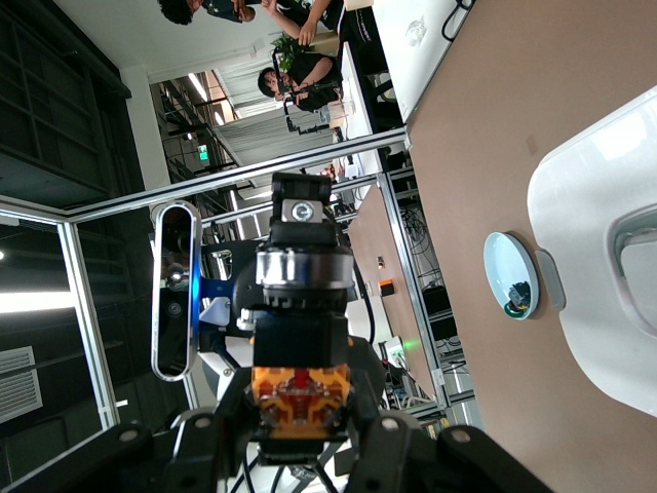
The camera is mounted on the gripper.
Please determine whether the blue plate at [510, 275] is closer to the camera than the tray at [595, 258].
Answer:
Nope.
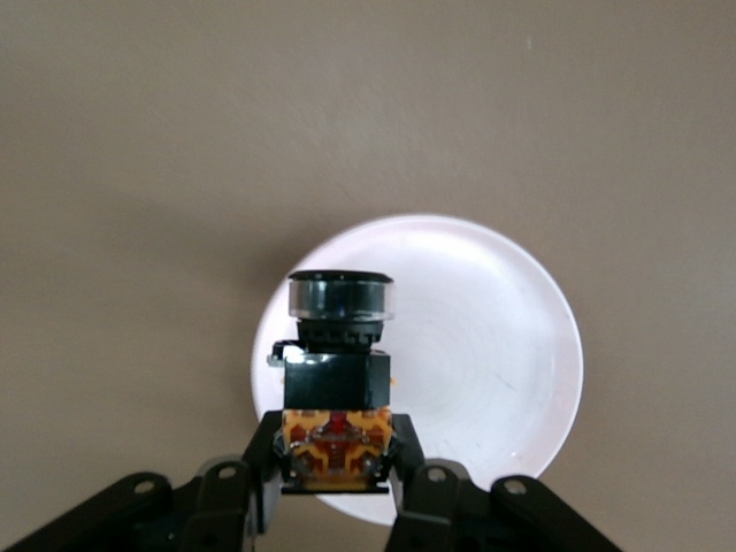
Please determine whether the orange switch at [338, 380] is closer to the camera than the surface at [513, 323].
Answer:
Yep.
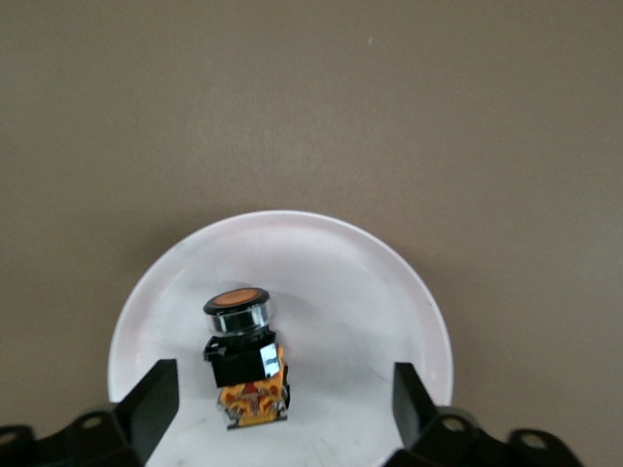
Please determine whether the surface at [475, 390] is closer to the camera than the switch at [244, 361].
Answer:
Nope.
